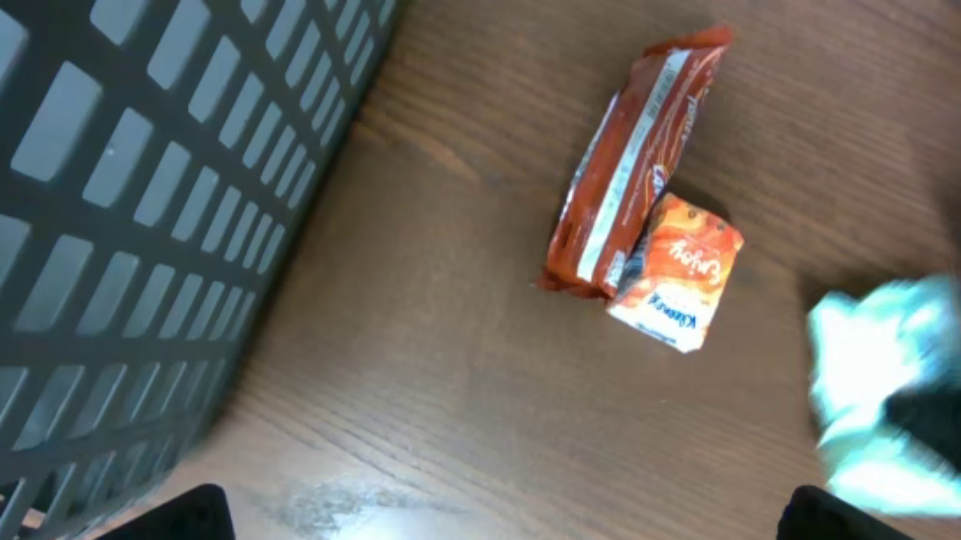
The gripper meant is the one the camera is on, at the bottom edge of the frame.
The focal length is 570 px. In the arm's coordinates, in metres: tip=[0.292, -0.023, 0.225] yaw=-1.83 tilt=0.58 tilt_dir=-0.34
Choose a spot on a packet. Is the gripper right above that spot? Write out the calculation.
Packet: at (680, 264)
Where the gripper would land: (480, 424)
Gap right in the picture: about 0.104 m
Gap up in the picture: about 0.088 m
Picture right, in the arm's axes = (cos(yaw), sin(yaw)) = (cos(-1.83), sin(-1.83)) = (-0.256, -0.967)
Picture up, in the arm's axes = (-sin(yaw), cos(yaw)) = (0.967, -0.256)
Move = gap right * picture right + gap up * picture up = 0.104 * (-0.256, -0.967) + 0.088 * (0.967, -0.256) = (0.058, -0.123) m
Target = tip + move = (0.292, -0.023) + (0.058, -0.123) = (0.350, -0.146) m
Distance to move = sqrt(0.058^2 + (-0.123)^2) = 0.136 m
Lined up (within 0.02 m)? 0.136 >= 0.02, so no
